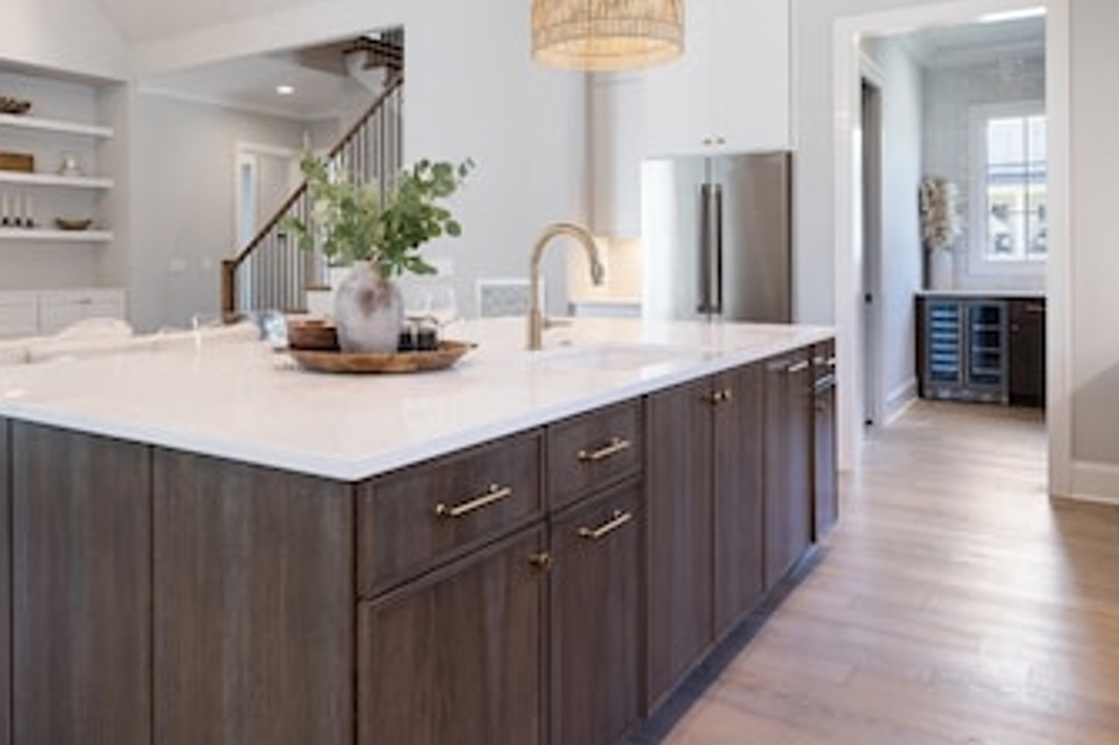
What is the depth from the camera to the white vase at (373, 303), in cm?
233.6
